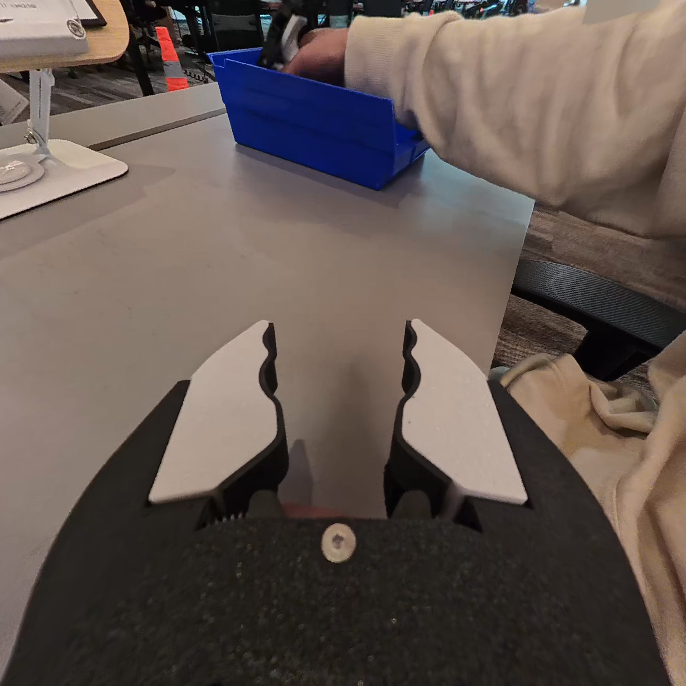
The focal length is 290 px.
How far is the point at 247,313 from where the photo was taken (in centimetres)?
24.3

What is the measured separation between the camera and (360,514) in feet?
0.518

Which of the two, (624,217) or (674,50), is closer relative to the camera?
(674,50)

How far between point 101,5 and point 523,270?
550 millimetres

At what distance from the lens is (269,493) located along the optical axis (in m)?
0.059

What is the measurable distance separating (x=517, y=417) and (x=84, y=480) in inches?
8.36

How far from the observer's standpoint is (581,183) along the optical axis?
0.284m

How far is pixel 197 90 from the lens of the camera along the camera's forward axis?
0.640 metres

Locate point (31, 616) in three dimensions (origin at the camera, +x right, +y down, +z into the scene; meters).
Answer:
(-0.048, 0.042, 0.044)

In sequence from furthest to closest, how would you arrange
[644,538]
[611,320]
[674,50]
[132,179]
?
[132,179] > [611,320] > [674,50] > [644,538]

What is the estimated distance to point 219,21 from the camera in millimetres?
2097

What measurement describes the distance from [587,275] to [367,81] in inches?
14.30

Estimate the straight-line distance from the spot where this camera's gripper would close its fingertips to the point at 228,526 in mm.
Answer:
103

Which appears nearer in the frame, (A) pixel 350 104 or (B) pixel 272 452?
(B) pixel 272 452

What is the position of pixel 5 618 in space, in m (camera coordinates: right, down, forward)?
(-0.145, 0.118, 0.124)

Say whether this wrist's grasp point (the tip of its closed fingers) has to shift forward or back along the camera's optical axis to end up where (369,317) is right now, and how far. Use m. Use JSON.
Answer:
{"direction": "forward", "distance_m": 0.107}

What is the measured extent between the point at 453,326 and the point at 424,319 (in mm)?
25

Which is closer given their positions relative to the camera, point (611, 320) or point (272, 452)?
point (272, 452)

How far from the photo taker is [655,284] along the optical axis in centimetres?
155.8

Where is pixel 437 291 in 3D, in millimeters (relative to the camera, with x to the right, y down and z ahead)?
(91, -50, 279)

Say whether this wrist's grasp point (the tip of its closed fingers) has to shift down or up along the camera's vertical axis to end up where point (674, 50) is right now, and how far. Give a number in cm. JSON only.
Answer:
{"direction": "up", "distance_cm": 21.3}

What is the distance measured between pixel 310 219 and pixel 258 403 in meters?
0.308

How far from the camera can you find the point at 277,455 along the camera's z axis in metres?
0.071

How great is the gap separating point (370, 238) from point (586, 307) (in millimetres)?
267

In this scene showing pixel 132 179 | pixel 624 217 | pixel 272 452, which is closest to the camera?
pixel 272 452

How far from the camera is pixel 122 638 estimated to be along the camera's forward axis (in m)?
0.039

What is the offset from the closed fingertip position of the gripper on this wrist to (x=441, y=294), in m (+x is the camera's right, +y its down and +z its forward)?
(0.096, -0.037, 0.133)
